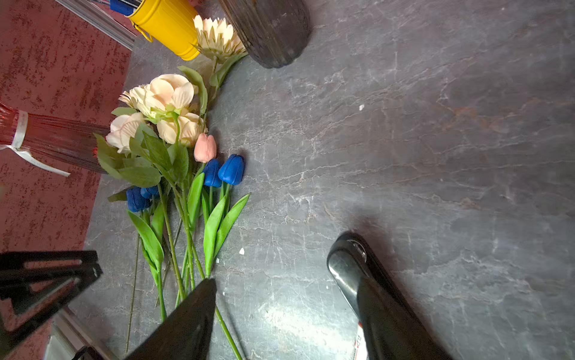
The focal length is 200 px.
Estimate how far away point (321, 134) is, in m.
0.266
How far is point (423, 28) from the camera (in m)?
0.230
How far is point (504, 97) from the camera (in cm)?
18.6
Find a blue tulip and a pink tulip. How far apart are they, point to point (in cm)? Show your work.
Blue tulip: at (230, 173), depth ~ 29.2 cm
Pink tulip: at (204, 150), depth ~ 32.6 cm
Offset across the image ~ 6.1 cm
Depth offset = 32.6 - 29.2 = 3.4 cm
Distance = sqrt(offset across the image**2 + depth offset**2) = sqrt(6.1**2 + 3.4**2) = 7.0 cm
